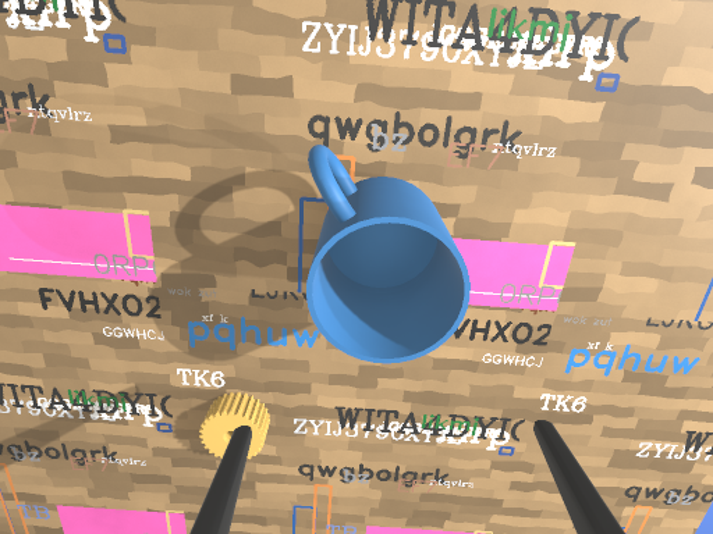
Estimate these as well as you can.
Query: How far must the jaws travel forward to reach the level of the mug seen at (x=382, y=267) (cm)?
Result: about 16.6 cm
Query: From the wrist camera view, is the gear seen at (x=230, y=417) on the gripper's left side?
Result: yes
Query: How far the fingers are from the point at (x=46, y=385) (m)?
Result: about 0.341 m
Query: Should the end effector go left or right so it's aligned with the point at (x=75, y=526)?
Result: left
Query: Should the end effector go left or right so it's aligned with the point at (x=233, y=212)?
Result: left
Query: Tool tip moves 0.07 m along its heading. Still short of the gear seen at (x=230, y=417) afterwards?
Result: yes
